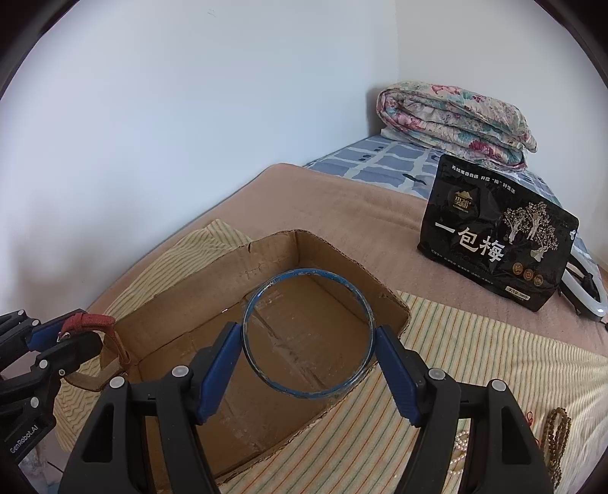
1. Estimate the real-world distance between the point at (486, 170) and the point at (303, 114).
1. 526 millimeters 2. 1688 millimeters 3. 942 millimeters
1
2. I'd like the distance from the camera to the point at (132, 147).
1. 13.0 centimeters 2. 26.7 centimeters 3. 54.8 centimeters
2
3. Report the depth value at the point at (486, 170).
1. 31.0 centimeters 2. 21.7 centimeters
2
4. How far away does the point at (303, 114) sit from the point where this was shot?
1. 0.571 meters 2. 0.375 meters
1
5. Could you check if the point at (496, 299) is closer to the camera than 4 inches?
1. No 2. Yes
1
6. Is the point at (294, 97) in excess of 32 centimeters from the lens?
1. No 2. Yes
2
